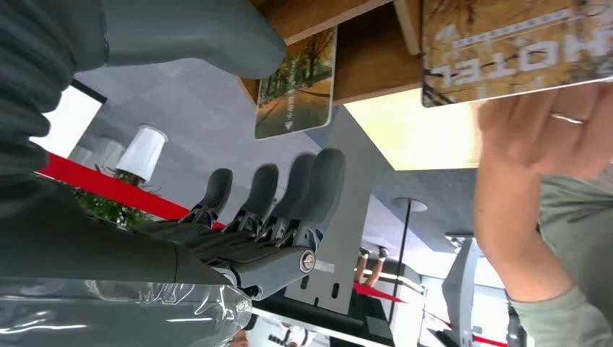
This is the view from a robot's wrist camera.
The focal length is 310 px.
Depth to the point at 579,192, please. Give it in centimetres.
58.7 cm
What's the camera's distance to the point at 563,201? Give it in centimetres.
60.1 cm
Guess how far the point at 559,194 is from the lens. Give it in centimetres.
60.6 cm
